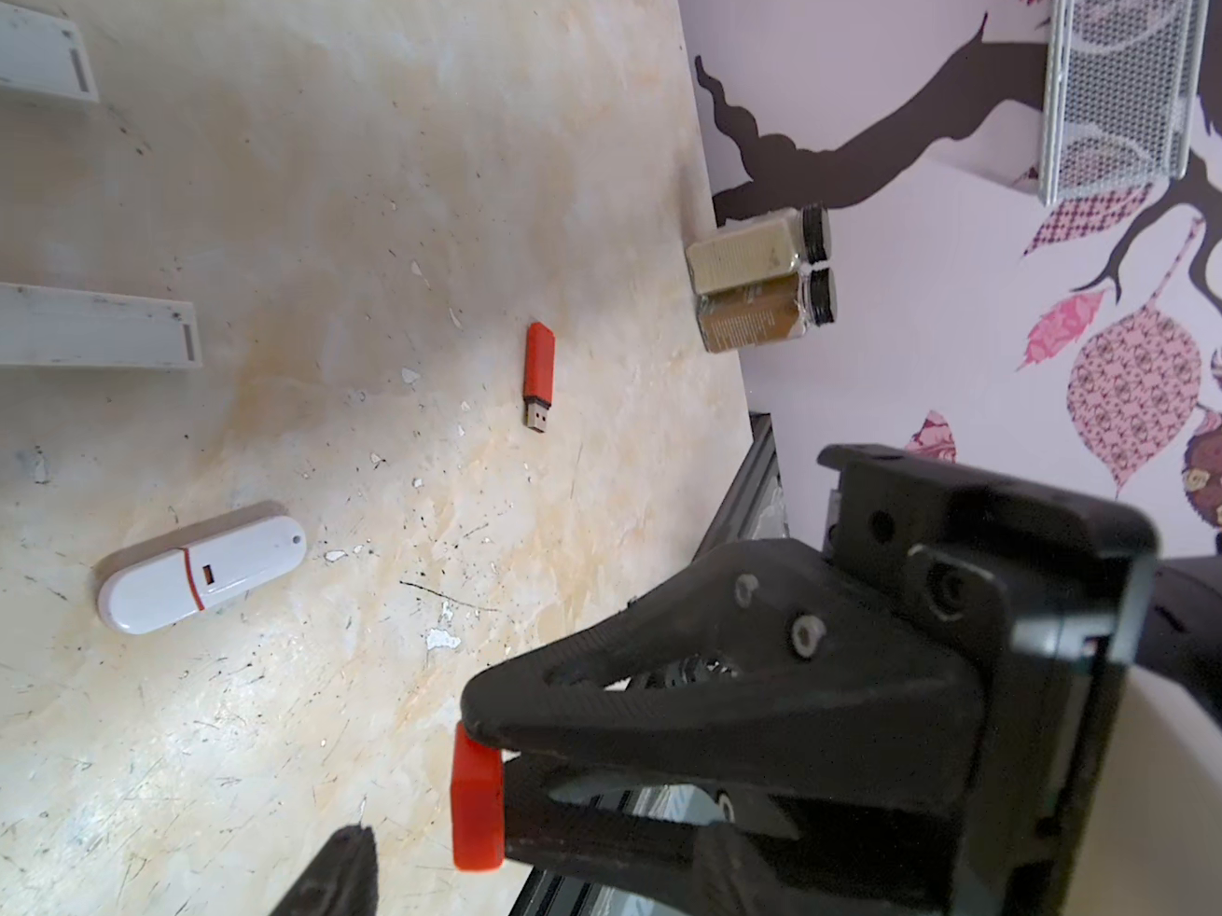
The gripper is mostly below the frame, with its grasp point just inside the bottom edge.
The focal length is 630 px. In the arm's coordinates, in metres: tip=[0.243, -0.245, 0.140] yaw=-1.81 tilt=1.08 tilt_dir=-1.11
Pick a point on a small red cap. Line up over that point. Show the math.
Small red cap: pixel (477, 814)
Where the gripper would land: (141, 751)
Gap right in the image ≈ 0.001 m
Gap up in the image ≈ 0.004 m
Image right, in the arm's axes = (cos(yaw), sin(yaw)) = (cos(-1.81), sin(-1.81)) = (-0.237, -0.972)
Image up, in the arm's axes = (-sin(yaw), cos(yaw)) = (0.972, -0.237)
Move = gap right · image right + gap up · image up = 0.001 · (-0.237, -0.972) + 0.004 · (0.972, -0.237) = (0.004, -0.002) m
New position = tip + move = (0.243, -0.245) + (0.004, -0.002) = (0.247, -0.247) m
Distance to move = √(0.004² + (-0.002)²) = 0.004 m
Lined up to begin with (within 0.02 m)? 0.004 < 0.02, so yes
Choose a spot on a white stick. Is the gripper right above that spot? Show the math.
White stick: pixel (202, 574)
Where the gripper would land: (141, 751)
Gap right in the image ≈ 0.009 m
Gap up in the image ≈ 0.044 m
Image right, in the arm's axes = (cos(yaw), sin(yaw)) = (cos(-1.81), sin(-1.81)) = (-0.237, -0.972)
Image up, in the arm's axes = (-sin(yaw), cos(yaw)) = (0.972, -0.237)
Move = gap right · image right + gap up · image up = 0.009 · (-0.237, -0.972) + 0.044 · (0.972, -0.237) = (0.041, -0.019) m
New position = tip + move = (0.243, -0.245) + (0.041, -0.019) = (0.284, -0.264) m
Distance to move = √(0.041² + (-0.019)²) = 0.045 m
Lined up (within 0.02 m)? 0.045 ≥ 0.02, so no
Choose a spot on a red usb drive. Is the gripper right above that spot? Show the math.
Red usb drive: pixel (540, 370)
Where the gripper would land: (141, 751)
Gap right in the image ≈ 0.180 m
Gap up in the image ≈ 0.149 m
Image right, in the arm's axes = (cos(yaw), sin(yaw)) = (cos(-1.81), sin(-1.81)) = (-0.237, -0.972)
Image up, in the arm's axes = (-sin(yaw), cos(yaw)) = (0.972, -0.237)
Move = gap right · image right + gap up · image up = 0.180 · (-0.237, -0.972) + 0.149 · (0.972, -0.237) = (0.102, -0.210) m
New position = tip + move = (0.243, -0.245) + (0.102, -0.210) = (0.345, -0.455) m
Distance to move = √(0.102² + (-0.210)²) = 0.233 m
Lined up (within 0.02 m)? 0.233 ≥ 0.02, so no
